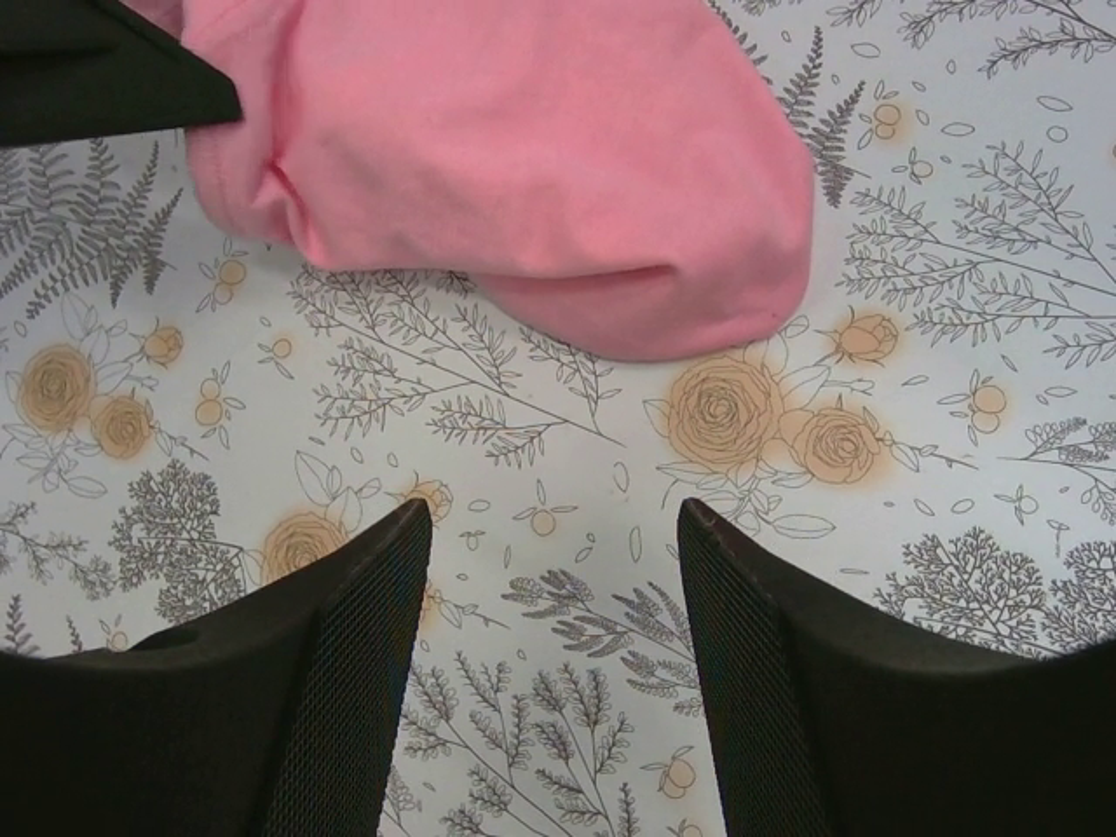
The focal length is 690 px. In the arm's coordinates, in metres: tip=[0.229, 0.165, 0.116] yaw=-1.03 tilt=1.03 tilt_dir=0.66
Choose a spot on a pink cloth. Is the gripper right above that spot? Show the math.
Pink cloth: pixel (590, 156)
Spot straight below the gripper: (612, 520)
Offset right in the picture ≈ 0.000 m
Offset up in the picture ≈ 0.117 m
Picture right, in the arm's axes = (cos(yaw), sin(yaw)) = (cos(-1.03), sin(-1.03)) = (0.515, -0.857)
Picture up, in the arm's axes = (-sin(yaw), cos(yaw)) = (0.857, 0.515)
Move = offset right × picture right + offset up × picture up = 0.000 × (0.515, -0.857) + 0.117 × (0.857, 0.515) = (0.100, 0.060) m
Target = tip + move = (0.229, 0.165) + (0.100, 0.060) = (0.329, 0.225) m
Distance to move = √(0.100² + 0.060²) = 0.117 m
Lined up (within 0.02 m)? 0.117 ≥ 0.02, so no
